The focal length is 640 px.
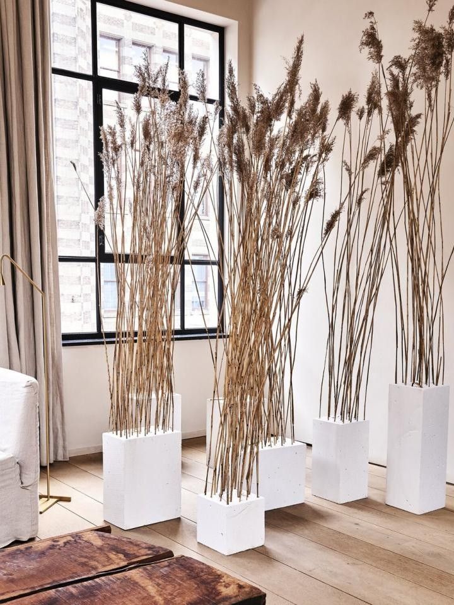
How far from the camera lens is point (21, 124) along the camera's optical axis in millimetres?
3436

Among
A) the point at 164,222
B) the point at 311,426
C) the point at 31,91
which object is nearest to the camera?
the point at 164,222

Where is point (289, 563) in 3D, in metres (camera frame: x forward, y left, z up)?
(2.28, -0.22, -0.93)

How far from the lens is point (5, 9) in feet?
11.0

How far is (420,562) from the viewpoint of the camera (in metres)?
2.32

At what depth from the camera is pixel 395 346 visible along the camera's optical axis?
11.6 ft

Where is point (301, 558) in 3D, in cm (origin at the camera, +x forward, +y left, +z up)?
(234, -27, -94)

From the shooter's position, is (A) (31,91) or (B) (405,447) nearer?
(B) (405,447)

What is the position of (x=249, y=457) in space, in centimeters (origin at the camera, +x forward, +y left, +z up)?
(239, -8, -58)

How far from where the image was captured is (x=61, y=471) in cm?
344

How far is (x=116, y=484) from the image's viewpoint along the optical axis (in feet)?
8.54

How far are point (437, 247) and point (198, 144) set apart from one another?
1.51 m

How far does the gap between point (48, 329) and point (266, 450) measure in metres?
1.44

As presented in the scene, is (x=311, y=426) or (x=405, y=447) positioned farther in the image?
(x=311, y=426)

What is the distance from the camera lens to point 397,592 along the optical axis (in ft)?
6.81

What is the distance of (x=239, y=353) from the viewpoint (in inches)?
91.6

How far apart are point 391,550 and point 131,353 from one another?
1.28 m

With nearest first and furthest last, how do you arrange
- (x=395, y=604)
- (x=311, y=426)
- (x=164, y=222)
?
(x=395, y=604) → (x=164, y=222) → (x=311, y=426)

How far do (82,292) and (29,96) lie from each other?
1.17 meters

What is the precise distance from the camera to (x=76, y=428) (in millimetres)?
3771

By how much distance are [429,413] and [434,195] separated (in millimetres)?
1122

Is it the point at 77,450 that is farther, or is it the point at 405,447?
the point at 77,450

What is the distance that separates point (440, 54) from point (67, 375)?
101 inches
